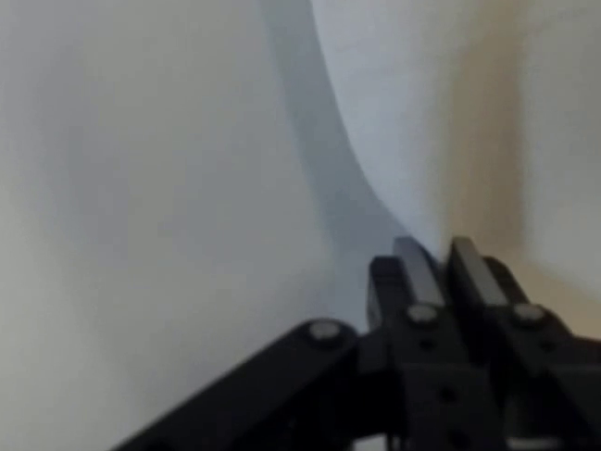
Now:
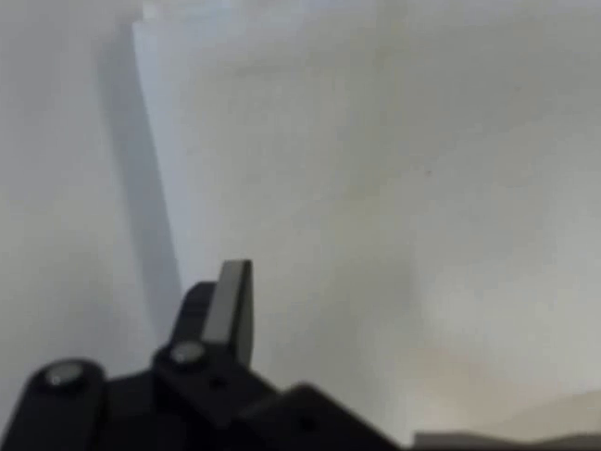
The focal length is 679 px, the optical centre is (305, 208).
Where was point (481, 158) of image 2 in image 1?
out of view
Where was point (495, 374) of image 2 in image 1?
out of view
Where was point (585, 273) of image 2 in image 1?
out of view
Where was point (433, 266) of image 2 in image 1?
out of view
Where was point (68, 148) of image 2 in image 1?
out of view
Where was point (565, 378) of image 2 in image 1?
out of view
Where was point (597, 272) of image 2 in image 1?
out of view
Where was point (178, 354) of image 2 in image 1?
on the gripper
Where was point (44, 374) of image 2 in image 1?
on the gripper
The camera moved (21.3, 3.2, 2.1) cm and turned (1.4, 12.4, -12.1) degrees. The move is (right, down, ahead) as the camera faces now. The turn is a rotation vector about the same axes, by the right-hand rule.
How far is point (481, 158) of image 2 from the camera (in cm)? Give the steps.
In image 1: out of view, so can't triangulate
Depth by eye: about 21.5 cm
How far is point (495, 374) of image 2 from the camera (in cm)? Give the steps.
In image 1: out of view, so can't triangulate
Depth by eye: about 24.0 cm
